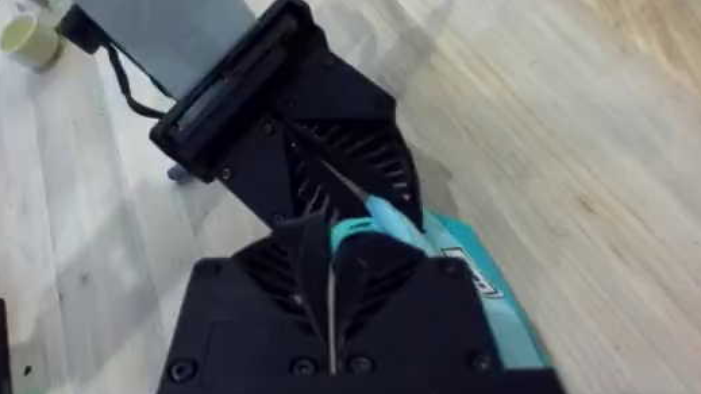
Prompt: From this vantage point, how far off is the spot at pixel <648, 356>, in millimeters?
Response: Roughly 248 millimeters.

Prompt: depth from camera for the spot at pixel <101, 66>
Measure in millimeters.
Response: Looks like 496 millimeters.

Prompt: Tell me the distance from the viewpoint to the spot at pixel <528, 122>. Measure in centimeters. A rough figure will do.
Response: I'd say 31 centimeters.

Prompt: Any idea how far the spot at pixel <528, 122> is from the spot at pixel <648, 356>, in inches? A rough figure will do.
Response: About 6 inches.

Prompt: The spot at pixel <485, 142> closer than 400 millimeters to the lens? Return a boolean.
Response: True

